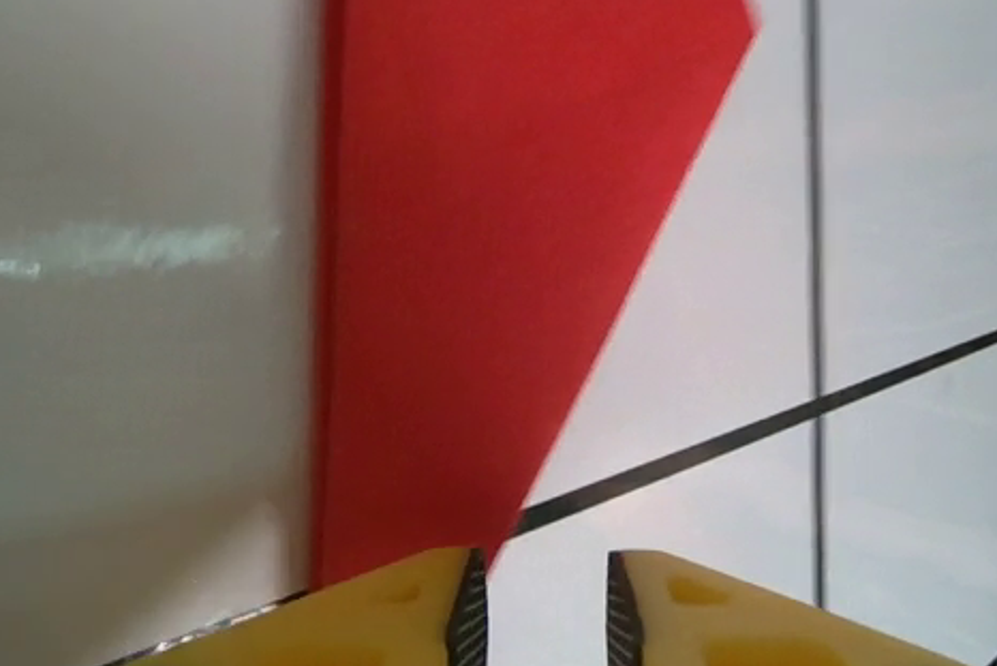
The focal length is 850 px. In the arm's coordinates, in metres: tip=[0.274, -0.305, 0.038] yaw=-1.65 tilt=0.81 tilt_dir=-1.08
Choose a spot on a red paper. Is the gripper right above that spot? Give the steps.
Red paper: pixel (535, 18)
Spot straight below the gripper: (404, 519)
Offset right in the image ~ 0.021 m
Offset up in the image ~ 0.071 m
Image right, in the arm's axes = (cos(yaw), sin(yaw)) = (cos(-1.65), sin(-1.65)) = (-0.079, -0.997)
Image up, in the arm's axes = (-sin(yaw), cos(yaw)) = (0.997, -0.079)
Move = offset right * image right + offset up * image up = 0.021 * (-0.079, -0.997) + 0.071 * (0.997, -0.079) = (0.069, -0.027) m
New position = tip + move = (0.274, -0.305) + (0.069, -0.027) = (0.343, -0.332) m
Distance to move = sqrt(0.069**2 + (-0.027)**2) = 0.074 m
Lined up (within 0.02 m)? 0.074 >= 0.02, so no
